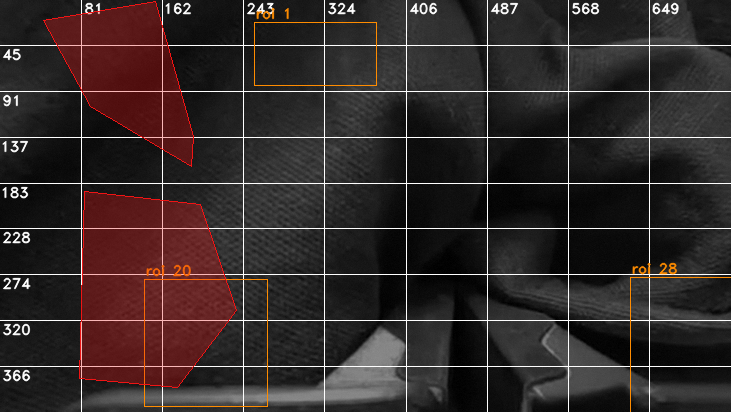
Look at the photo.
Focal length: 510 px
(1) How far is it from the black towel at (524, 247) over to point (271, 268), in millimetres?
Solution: About 46mm.
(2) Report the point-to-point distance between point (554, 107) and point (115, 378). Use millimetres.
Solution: Looks like 87mm.
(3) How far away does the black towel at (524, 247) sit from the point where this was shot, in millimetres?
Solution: The depth is 93mm.
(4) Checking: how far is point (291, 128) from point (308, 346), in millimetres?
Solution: Looks like 35mm.
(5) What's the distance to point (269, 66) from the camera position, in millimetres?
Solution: 88mm from the camera.
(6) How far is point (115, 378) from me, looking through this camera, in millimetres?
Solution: That's 80mm.
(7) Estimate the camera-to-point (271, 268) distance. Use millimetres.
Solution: The depth is 79mm.
